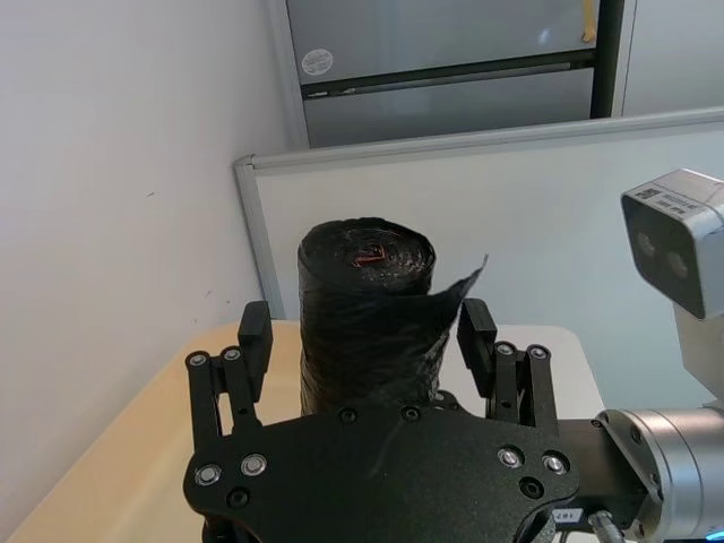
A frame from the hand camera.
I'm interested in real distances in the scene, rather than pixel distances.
How far is the spot at pixel [130, 284] located from the spot at pixel [707, 51]? -> 113 cm
Depth to the spot at pixel [577, 93], please. -> 103 cm
Could you estimate how far the spot at pixel [188, 55] is from the camera? -> 63 cm
Next: the spot at pixel [707, 51] or the spot at pixel [130, 284], which is closer to the camera? -> The spot at pixel [130, 284]
What's the range from the camera to the spot at pixel [329, 192]? -> 75 cm
